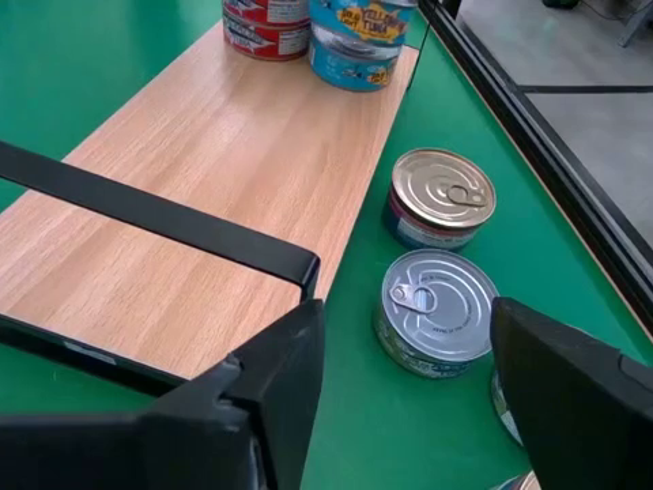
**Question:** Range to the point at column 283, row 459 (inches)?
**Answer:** about 2.9 inches

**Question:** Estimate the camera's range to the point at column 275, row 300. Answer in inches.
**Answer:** about 10.4 inches

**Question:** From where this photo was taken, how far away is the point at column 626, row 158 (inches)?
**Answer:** about 81.1 inches

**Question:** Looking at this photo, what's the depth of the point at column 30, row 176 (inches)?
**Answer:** about 5.0 inches

